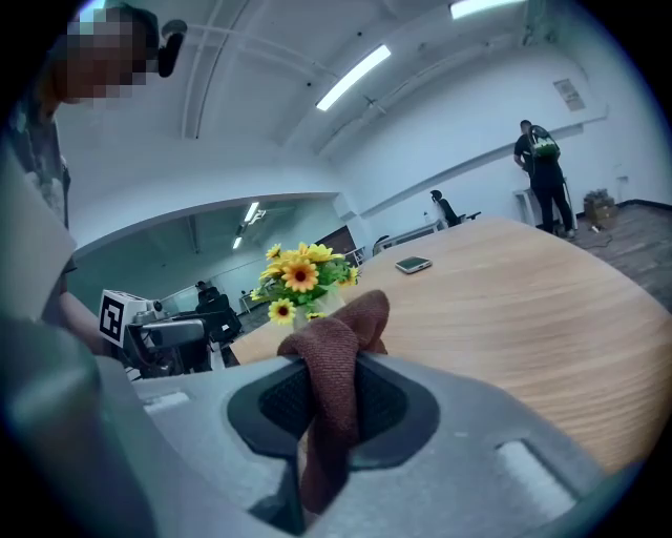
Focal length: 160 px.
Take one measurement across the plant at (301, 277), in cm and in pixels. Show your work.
Real size ≈ 16.3 cm
Endpoints: (269, 310), (330, 249)
Size in pixels = √((330 − 269)² + (310 − 249)²) = 86 px
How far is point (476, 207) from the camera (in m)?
2.135
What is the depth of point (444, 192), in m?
2.389
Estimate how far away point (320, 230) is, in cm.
460.7
